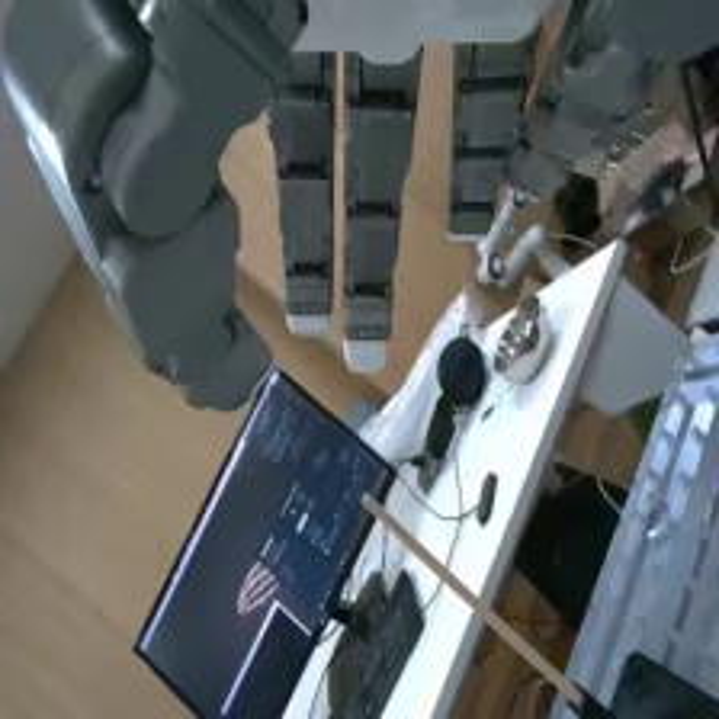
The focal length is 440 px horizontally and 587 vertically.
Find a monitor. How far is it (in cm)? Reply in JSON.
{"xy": [268, 553], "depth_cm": 92.7}
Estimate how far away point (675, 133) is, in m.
1.80
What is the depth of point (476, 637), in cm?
57.5
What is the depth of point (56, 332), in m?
2.58
